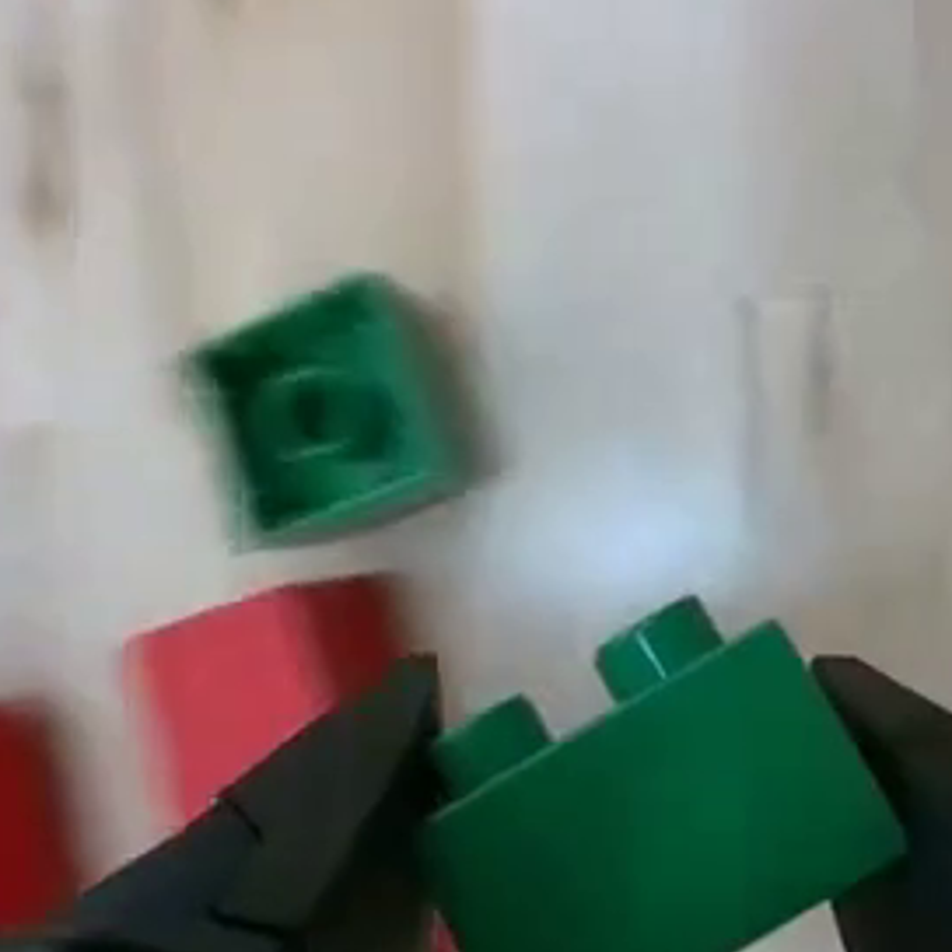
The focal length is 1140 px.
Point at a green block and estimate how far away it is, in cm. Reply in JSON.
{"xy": [642, 834], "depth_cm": 8.0}
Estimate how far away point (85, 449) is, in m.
0.201
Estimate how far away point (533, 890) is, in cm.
8.0
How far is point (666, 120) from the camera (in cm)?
17.5
